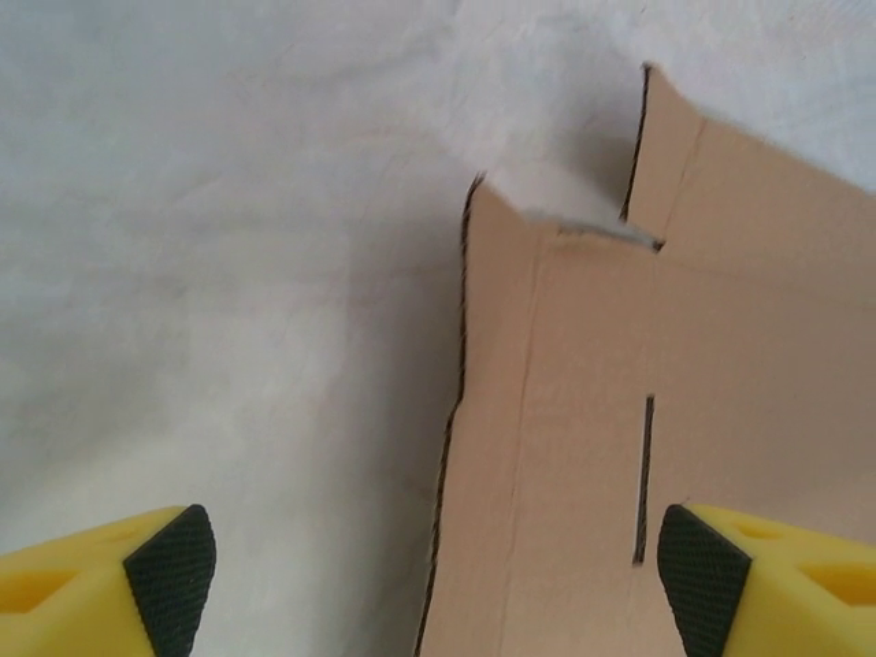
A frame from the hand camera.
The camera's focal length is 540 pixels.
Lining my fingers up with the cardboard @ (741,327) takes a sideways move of 5 inches right.
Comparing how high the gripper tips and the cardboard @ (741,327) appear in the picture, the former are lower.
